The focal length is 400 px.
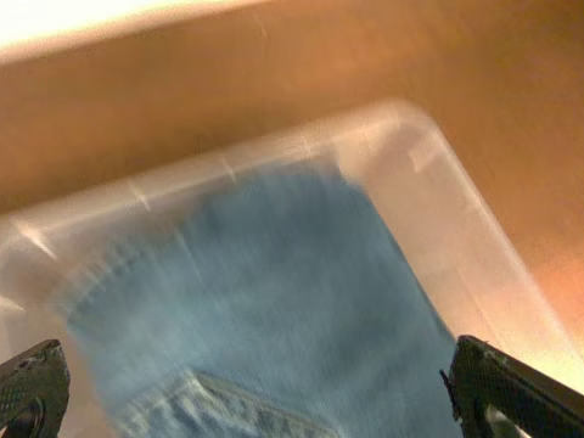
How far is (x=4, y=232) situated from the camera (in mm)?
311

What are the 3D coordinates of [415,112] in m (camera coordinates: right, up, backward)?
(0.136, 0.118, -0.448)

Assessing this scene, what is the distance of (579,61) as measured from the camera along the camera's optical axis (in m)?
0.54

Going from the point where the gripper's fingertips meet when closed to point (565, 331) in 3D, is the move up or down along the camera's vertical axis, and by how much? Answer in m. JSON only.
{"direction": "down", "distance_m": 0.071}

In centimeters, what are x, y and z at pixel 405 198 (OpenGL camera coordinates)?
(11.2, 2.0, -40.3)

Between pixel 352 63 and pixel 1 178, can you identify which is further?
pixel 352 63

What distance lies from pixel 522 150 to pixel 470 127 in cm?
6.4

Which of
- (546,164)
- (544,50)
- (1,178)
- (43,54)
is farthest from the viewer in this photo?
(544,50)

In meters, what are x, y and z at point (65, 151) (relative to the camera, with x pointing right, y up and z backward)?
(-0.209, 0.062, -0.349)

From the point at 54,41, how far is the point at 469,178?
1.494ft

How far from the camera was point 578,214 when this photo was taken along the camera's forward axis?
0.44 metres

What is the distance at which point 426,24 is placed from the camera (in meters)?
0.51

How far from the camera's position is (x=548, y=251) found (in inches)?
16.27

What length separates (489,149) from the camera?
44.9cm

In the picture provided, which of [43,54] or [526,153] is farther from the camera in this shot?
[526,153]

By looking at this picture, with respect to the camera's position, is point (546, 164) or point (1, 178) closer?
point (1, 178)

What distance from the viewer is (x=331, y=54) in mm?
456

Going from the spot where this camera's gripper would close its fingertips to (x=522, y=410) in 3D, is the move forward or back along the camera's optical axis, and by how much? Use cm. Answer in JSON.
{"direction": "back", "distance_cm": 2.1}

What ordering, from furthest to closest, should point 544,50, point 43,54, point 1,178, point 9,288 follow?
1. point 544,50
2. point 43,54
3. point 1,178
4. point 9,288

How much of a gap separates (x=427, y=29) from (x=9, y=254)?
0.52 m

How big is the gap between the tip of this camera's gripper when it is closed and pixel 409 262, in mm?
306

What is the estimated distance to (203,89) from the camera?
0.40 meters

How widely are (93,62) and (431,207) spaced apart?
0.37 metres

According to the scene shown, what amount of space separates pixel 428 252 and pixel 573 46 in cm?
38.8

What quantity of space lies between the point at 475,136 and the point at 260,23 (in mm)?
273

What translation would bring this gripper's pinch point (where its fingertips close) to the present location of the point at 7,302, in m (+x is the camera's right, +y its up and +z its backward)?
(-0.213, -0.031, -0.195)

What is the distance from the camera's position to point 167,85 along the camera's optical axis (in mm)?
397
